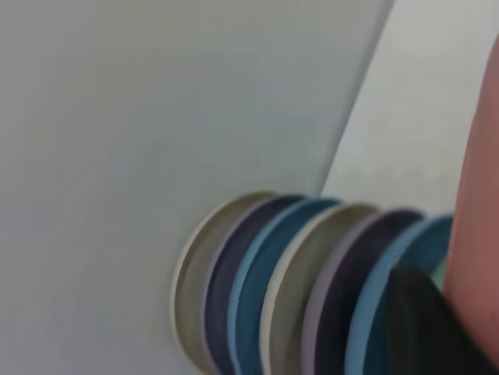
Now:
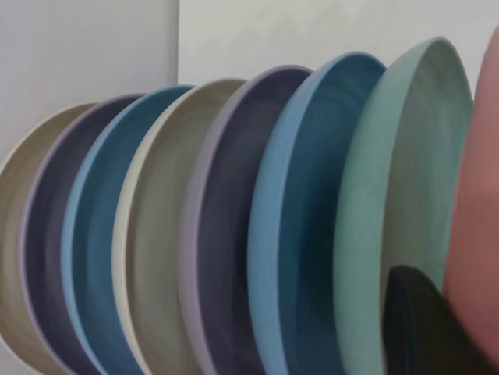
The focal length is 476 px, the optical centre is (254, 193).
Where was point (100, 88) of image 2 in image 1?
[270, 179]
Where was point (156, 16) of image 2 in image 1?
[319, 139]
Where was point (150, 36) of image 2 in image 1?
[312, 152]
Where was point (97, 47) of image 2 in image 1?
[277, 153]
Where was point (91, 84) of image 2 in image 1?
[266, 176]
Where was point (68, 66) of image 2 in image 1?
[257, 162]
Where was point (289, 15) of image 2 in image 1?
[417, 164]
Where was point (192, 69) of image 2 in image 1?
[332, 181]
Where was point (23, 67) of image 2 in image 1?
[234, 157]
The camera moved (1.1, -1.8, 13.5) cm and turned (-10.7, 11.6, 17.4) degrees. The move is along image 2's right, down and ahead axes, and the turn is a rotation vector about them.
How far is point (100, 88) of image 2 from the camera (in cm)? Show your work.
Match in image 1: (270, 179)
Lens distortion: small
Corrected for the turn = (270, 179) rotated by (10.7, -11.6, -17.4) degrees = (154, 99)
Parallax in x = 154 - 100 = 54 px
Pixels from centre = 154 - 254 = -100 px
Depth = (focal length · move right - pixels from centre · move ahead) / parallax = (476 · 1.1 - (-100) · 13.5) / 54 = (523.6 - (-1350)) / 54 = 1873.6 / 54 = 34.7 cm
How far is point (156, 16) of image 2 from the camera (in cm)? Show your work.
Match in image 1: (319, 139)
Lens distortion: small
Corrected for the turn = (319, 139) rotated by (10.7, -11.6, -17.4) degrees = (190, 44)
Parallax in x = 190 - 156 = 34 px
Pixels from centre = 190 - 254 = -64 px
Depth = (focal length · move right - pixels from centre · move ahead) / parallax = (476 · 1.1 - (-64) · 13.5) / 34 = (523.6 - (-864)) / 34 = 1387.6 / 34 = 40.8 cm
